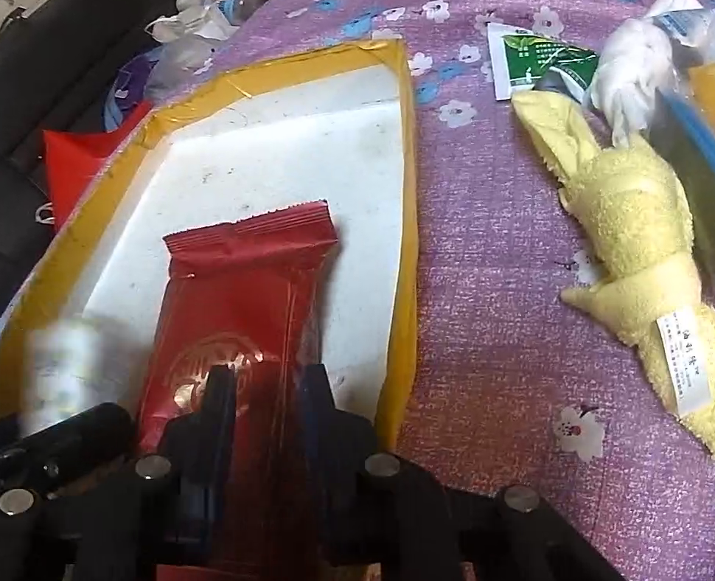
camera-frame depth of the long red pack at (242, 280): 18 cm
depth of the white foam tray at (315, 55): 24 cm
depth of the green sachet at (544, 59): 22 cm
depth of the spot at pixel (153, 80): 87 cm
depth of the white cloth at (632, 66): 18 cm
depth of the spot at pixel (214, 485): 7 cm
